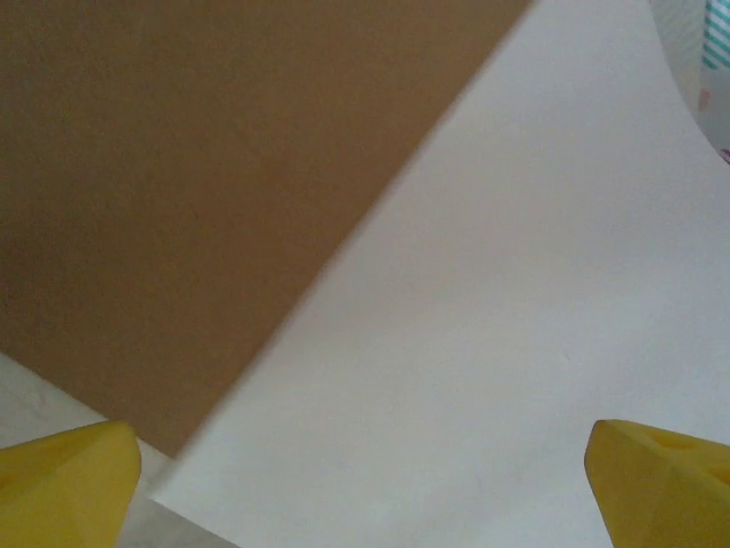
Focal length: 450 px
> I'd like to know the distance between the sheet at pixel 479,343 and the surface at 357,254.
~11.6 centimeters
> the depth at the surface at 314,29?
~15.2 centimeters
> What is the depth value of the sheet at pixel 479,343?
~26.3 centimeters
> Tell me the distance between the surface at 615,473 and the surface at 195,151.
~13.3 centimeters
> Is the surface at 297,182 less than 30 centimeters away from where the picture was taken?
Yes
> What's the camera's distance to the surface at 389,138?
~18.5 centimeters
